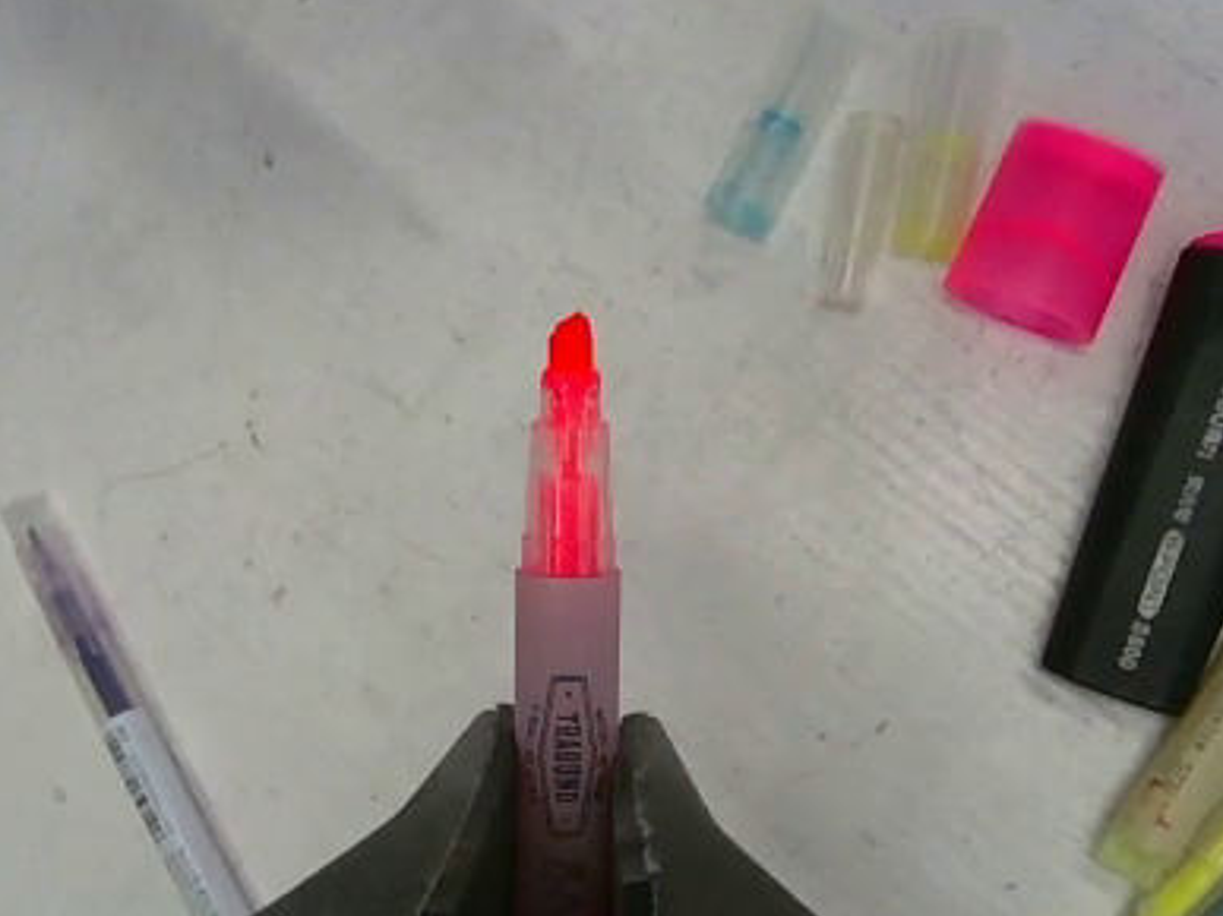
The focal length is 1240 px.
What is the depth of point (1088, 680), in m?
0.201
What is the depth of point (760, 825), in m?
0.224
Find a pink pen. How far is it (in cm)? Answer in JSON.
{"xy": [570, 592], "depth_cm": 12.5}
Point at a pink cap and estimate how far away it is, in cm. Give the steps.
Location: (1041, 260)
Edge pixels: (1012, 325), (1094, 136)
Apparent size = √((1094 - 1012)² + (325 - 136)²) = 206 px
Real size ≈ 3.3 cm
Depth = focal length × real size / apparent size = 1240 × 3.3 / 206 = 19.9 cm
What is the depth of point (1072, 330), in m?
0.205
